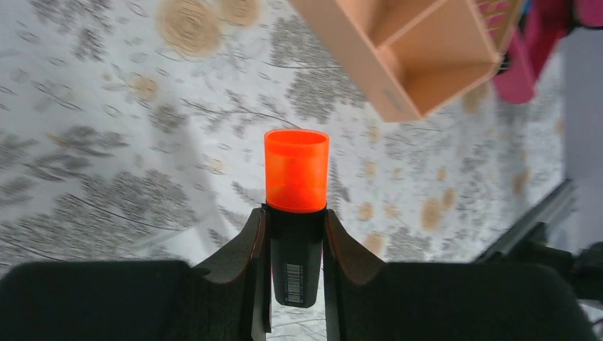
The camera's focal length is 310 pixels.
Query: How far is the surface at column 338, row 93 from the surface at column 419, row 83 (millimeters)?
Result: 99 mm
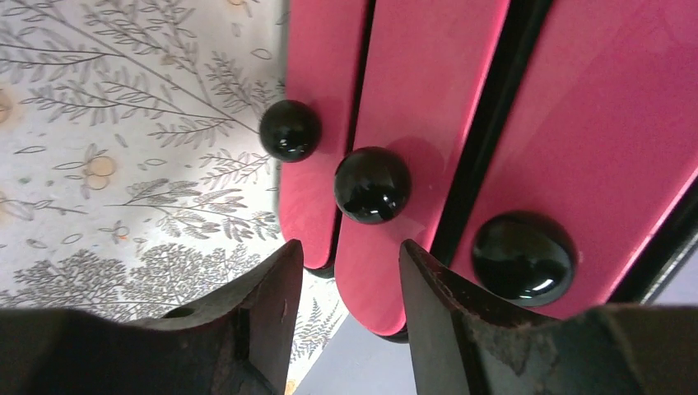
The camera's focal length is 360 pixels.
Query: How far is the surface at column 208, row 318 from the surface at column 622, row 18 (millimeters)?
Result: 123 mm
